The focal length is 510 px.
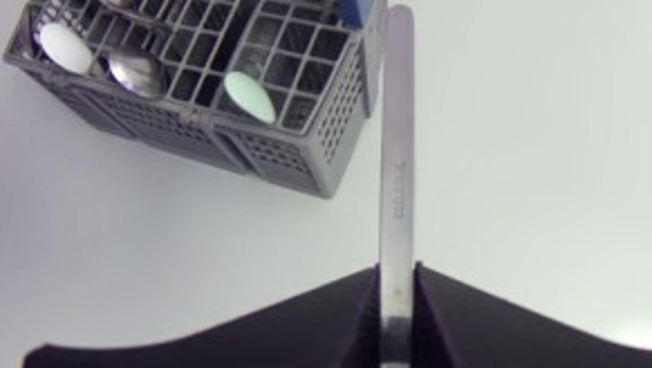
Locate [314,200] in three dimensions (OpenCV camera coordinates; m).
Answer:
(-0.008, 0.011, 0.344)

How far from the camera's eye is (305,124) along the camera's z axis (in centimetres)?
23.5

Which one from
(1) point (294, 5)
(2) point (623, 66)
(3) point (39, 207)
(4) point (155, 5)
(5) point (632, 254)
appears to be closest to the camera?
(1) point (294, 5)

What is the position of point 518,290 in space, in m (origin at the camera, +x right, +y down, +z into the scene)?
(0.123, 0.071, 0.310)

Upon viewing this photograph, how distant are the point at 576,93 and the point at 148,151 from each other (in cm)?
32.5

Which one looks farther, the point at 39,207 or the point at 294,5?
the point at 39,207

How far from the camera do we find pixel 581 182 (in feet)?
1.06

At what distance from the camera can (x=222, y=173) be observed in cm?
35.9

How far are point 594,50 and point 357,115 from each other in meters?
0.20

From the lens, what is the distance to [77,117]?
390mm

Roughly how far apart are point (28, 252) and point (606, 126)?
460 mm

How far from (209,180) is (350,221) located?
0.10 meters

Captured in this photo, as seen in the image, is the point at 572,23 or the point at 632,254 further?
the point at 572,23

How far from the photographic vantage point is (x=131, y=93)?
0.24 metres

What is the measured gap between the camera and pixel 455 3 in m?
0.38

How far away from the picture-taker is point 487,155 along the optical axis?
0.34 m

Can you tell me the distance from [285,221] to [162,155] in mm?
109

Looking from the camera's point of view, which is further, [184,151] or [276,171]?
[184,151]

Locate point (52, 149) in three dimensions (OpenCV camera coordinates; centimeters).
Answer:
(-23.2, -2.4, 38.5)

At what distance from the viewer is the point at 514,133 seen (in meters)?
0.34

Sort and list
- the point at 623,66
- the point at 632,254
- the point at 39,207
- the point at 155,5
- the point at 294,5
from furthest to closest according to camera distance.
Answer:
the point at 39,207
the point at 623,66
the point at 632,254
the point at 155,5
the point at 294,5

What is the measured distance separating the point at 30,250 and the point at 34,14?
18.7cm

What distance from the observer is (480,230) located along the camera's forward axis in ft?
1.06
